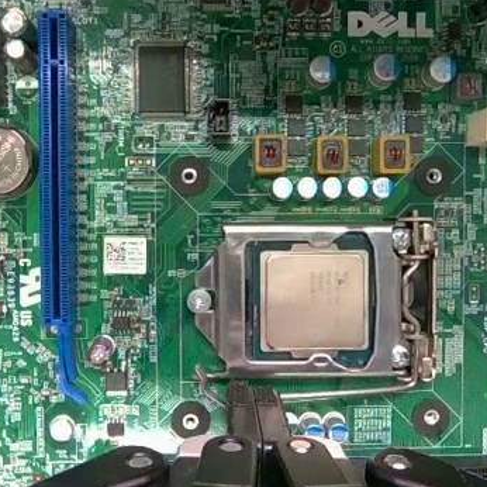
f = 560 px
The real-world width of the cpu is close to 32 mm.
The scene depth at the cpu is 167 mm.
